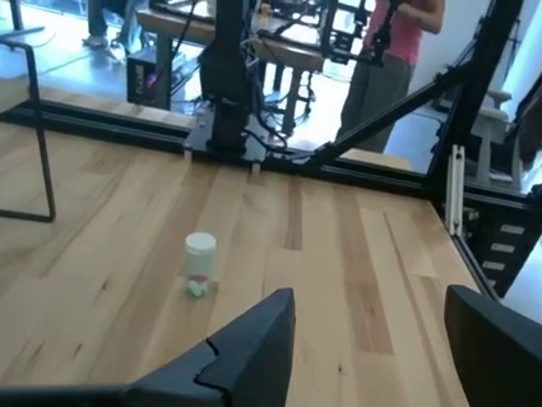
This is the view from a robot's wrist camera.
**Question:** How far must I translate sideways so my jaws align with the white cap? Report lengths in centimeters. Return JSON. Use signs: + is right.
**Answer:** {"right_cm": -13.0}

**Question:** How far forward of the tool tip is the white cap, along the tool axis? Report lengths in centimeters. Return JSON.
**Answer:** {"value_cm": 25.5}

